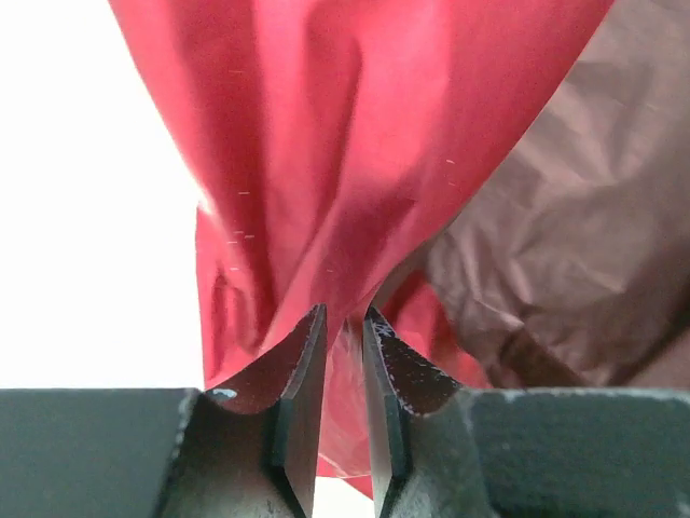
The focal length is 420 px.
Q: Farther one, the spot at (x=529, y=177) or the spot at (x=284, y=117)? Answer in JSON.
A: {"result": "spot at (x=529, y=177)"}
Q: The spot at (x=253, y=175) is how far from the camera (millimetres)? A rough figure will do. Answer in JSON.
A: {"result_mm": 195}
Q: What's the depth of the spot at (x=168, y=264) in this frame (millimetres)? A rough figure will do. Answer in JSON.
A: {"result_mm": 280}
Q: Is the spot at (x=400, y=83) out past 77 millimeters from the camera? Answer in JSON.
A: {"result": true}
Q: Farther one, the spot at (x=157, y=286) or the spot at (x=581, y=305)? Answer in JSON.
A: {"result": "spot at (x=157, y=286)"}
